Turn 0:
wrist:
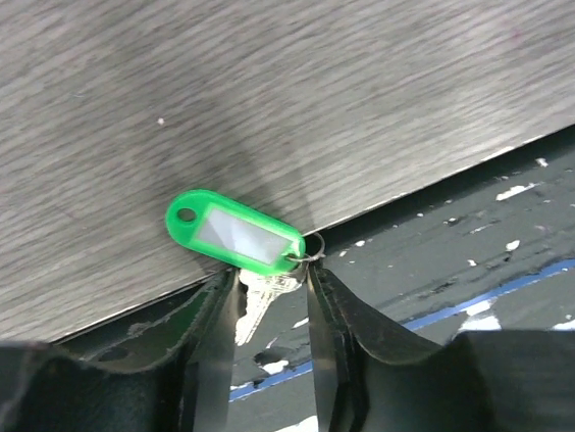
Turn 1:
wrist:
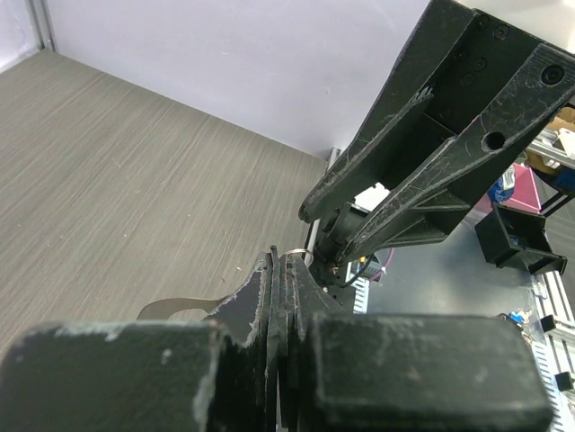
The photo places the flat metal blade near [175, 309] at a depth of 20.7 in.
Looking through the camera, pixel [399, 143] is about 7.5 in away.
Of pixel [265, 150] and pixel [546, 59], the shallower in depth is pixel [546, 59].
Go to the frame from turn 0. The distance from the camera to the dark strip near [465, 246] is 5.6 in.
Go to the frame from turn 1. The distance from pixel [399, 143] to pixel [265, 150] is 25.0 in.
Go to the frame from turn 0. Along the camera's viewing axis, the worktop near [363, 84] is 4.0 in out.
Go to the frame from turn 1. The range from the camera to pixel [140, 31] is 29.6 in.
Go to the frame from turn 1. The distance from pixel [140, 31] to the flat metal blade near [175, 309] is 23.8 in.
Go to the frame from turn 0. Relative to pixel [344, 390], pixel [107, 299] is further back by 1.9 in.
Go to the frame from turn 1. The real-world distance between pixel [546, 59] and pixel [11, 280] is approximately 24.4 in.
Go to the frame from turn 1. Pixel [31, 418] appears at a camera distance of 1.1 in.
